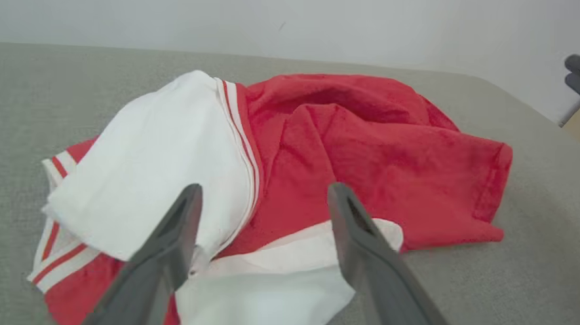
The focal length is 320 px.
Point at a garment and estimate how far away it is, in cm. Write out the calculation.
Pixel: (269, 248)
Edge pixels: (178, 78), (335, 313)
Size in the image = √((335 - 178)² + (313 - 78)²) = 283 px
True size ≈ 17.1 cm
Distance = focal length · true size / size in the image = 320 · 17.1 / 283 = 19.3 cm
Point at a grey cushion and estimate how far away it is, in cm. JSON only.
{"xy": [557, 297], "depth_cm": 23.1}
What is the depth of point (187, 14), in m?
0.52
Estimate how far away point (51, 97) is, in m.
0.26
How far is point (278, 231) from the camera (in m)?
0.20
